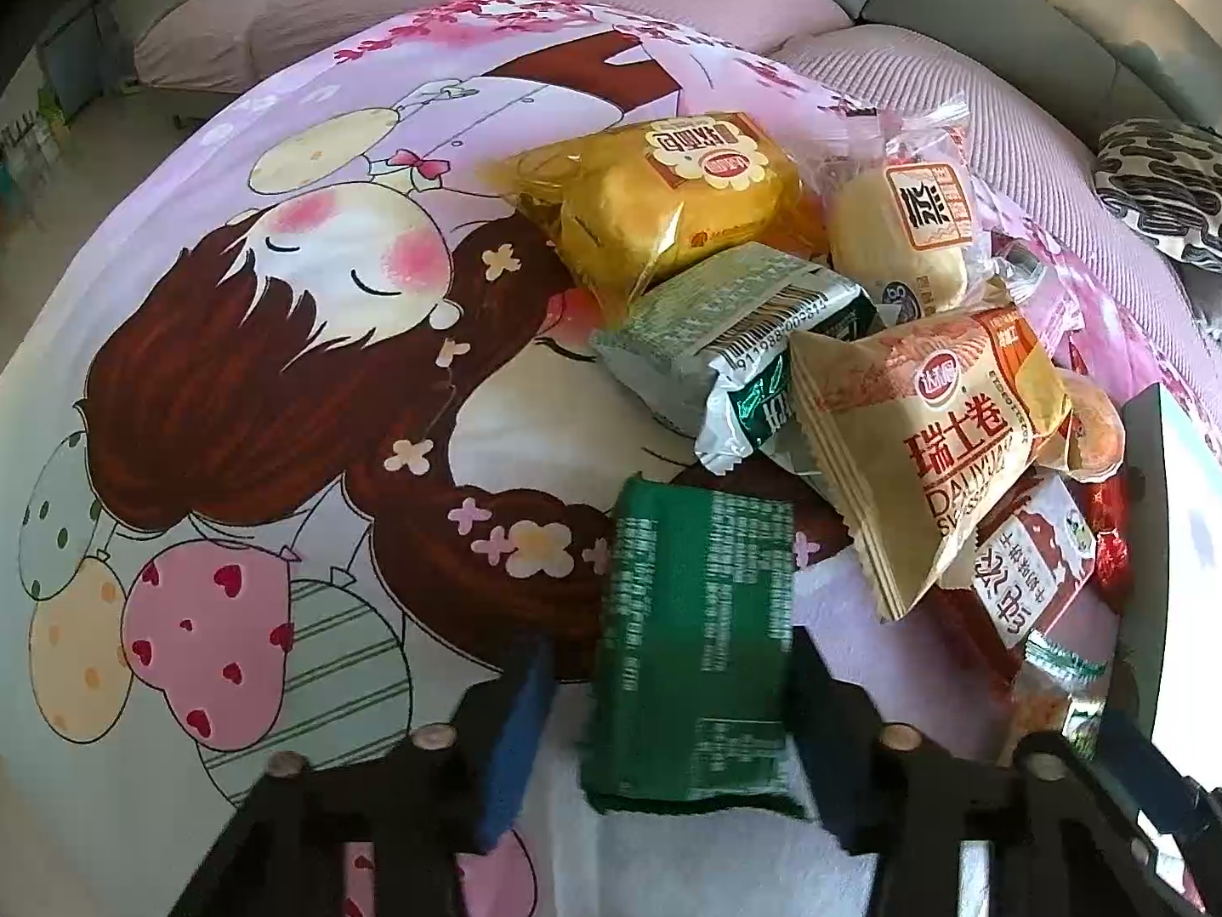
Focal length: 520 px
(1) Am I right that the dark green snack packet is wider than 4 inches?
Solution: No
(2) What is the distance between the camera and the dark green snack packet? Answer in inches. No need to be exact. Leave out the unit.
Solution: 4
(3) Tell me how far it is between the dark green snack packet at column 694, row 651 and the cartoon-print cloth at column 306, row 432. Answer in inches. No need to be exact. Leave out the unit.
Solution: 5
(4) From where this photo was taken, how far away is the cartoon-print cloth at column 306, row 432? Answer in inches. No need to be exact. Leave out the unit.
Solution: 5
